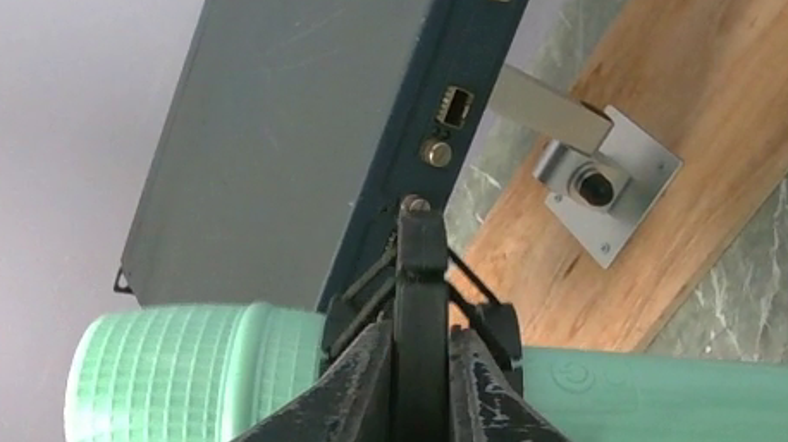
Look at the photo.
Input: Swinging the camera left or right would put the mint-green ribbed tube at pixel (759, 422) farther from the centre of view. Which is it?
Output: Left
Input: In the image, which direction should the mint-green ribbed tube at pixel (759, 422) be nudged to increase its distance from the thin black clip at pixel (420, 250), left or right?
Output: Right
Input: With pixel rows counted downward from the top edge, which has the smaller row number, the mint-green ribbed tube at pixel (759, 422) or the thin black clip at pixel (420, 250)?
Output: The thin black clip
